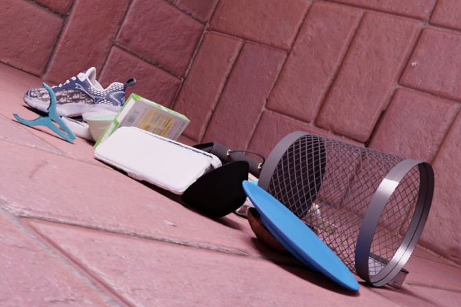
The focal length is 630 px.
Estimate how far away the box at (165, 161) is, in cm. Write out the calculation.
Opposite edges: (94, 151), (221, 165)
Actual size ≈ 22.6 cm
Size in pixels = √((221 − 94)² + (165 − 151)²) = 128 px
Distance = focal length × actual size ÷ size in pixels = 630 × 22.6 ÷ 128 = 111.2 cm
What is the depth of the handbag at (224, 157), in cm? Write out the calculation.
Opposite edges: (193, 145), (260, 172)
Actual size ≈ 17.8 cm
Size in pixels = √((260 − 193)² + (172 − 145)²) = 72 px
Distance = focal length × actual size ÷ size in pixels = 630 × 17.8 ÷ 72 = 155.8 cm
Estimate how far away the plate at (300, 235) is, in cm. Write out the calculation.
Opposite edges: (242, 182), (353, 291)
Actual size ≈ 22.8 cm
Size in pixels = √((353 − 242)² + (291 − 182)²) = 156 px
Distance = focal length × actual size ÷ size in pixels = 630 × 22.8 ÷ 156 = 92.1 cm
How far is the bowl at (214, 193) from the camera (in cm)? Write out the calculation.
Opposite edges: (181, 200), (248, 167)
Actual size ≈ 12.1 cm
Size in pixels = √((248 − 181)² + (200 − 167)²) = 75 px
Distance = focal length × actual size ÷ size in pixels = 630 × 12.1 ÷ 75 = 101.6 cm
